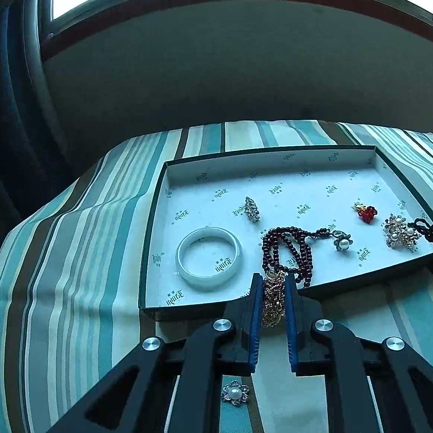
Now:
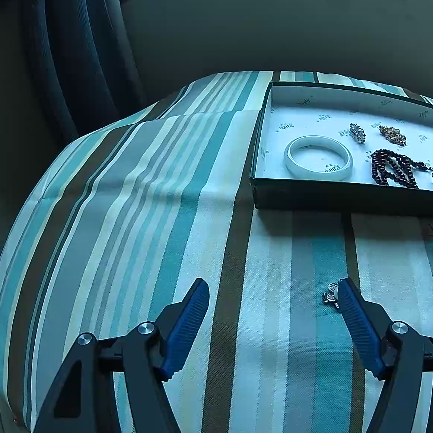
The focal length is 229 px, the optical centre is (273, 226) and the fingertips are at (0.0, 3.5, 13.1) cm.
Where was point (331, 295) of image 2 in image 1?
[226, 395]
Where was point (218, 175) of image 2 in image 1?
[124, 286]
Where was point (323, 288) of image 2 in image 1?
[220, 390]
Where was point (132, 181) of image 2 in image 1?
[60, 292]
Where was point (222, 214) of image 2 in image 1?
[131, 328]
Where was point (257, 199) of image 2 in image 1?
[154, 315]
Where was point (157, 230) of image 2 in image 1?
[88, 346]
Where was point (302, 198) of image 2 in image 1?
[188, 314]
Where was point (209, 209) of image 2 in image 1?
[122, 323]
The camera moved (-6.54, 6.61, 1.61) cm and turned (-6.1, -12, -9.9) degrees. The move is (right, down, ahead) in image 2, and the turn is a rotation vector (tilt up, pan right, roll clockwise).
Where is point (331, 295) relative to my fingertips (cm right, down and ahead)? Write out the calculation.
Same point in image 1: (226, 395)
Lens distortion: too large to triangulate
Estimated depth: about 14.6 cm
Right of the camera: about 3.9 cm
Down from the camera: about 4.7 cm
Offset = (right, down, depth) - fingertips = (3.9, 4.7, 14.6) - (0.0, 3.5, 13.1) = (3.9, 1.2, 1.5) cm
Between the fingers? maybe
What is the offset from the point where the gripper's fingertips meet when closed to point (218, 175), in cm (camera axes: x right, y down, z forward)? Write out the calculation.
Same point in image 1: (124, 286)
Lens distortion: too large to triangulate
Estimated depth: about 21.7 cm
Right of the camera: about -5.4 cm
Down from the camera: about -5.0 cm
Offset = (right, down, depth) - fingertips = (-5.4, -5.0, 21.7) - (0.0, 3.5, 13.1) = (-5.4, -8.5, 8.6) cm
Between the fingers? no
